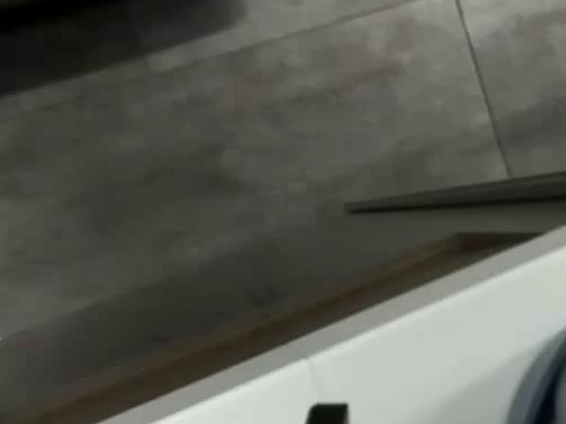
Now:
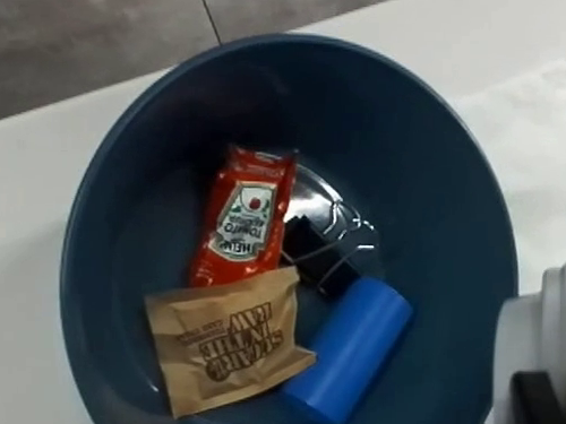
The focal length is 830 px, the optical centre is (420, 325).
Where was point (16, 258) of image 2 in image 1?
[438, 419]
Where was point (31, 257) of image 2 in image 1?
[449, 418]
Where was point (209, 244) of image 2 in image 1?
out of view
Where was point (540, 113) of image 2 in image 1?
out of view
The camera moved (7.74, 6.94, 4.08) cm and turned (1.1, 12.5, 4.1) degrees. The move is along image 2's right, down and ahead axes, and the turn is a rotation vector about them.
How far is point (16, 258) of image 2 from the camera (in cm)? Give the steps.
Match in image 1: (438, 419)
Lens distortion: small
Corrected for the turn = (438, 419) rotated by (-1.1, -12.5, -4.1) degrees = (262, 442)
Parallax in x = 262 - 16 = 246 px
Pixels from centre = 262 - 420 = -158 px
Depth = (focal length * move right - pixels from centre * move ahead) / parallax = (830 * 7.74 - (-158) * 4.08) / 246 = (6424.2 - (-644.64)) / 246 = 7068.84 / 246 = 28.7 cm
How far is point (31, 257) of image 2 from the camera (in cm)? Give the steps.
Match in image 1: (449, 418)
Lens distortion: small
Corrected for the turn = (449, 418) rotated by (-1.1, -12.5, -4.1) degrees = (274, 440)
Parallax in x = 274 - 31 = 243 px
Pixels from centre = 274 - 420 = -146 px
Depth = (focal length * move right - pixels from centre * move ahead) / parallax = (830 * 7.74 - (-146) * 4.08) / 243 = (6424.2 - (-595.68)) / 243 = 7019.88 / 243 = 28.9 cm
